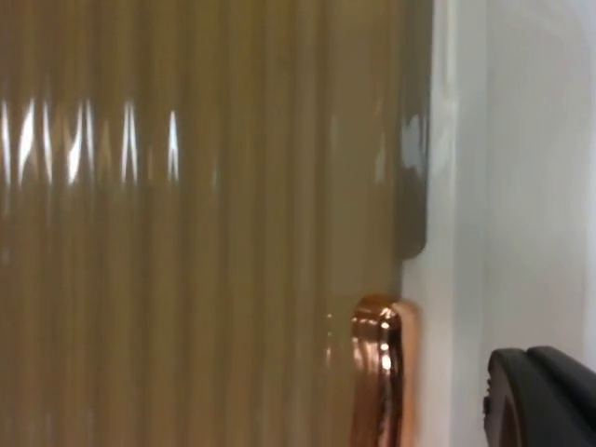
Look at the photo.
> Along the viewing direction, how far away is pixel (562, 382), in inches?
Pixel (562, 382) sits about 4.8 in away.
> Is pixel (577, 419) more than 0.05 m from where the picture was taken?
yes
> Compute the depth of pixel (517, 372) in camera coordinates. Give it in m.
Maybe 0.128 m.
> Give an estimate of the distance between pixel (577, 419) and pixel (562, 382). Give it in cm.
Around 1.2 cm.
